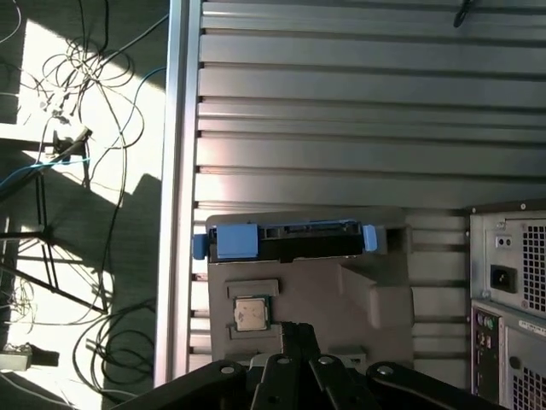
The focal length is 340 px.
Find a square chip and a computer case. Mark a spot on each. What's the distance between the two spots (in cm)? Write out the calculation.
Square chip: at (250, 313), depth ≈ 35.0 cm
Computer case: at (512, 282), depth ≈ 32.2 cm
Gap in the image plane ≈ 25.7 cm
Depth gap = 35.0 − 32.2 = 2.8 cm
Straight-line distance = √(gap in the image plane² + depth gap²) = √(25.7² + 2.8²) = 25.9 cm
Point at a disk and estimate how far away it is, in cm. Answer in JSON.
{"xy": [290, 242], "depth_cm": 21.9}
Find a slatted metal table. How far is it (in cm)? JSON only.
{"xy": [342, 103], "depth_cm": 38.4}
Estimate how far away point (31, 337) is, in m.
1.18
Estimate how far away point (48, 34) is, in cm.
121.2
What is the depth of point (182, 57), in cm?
38.4
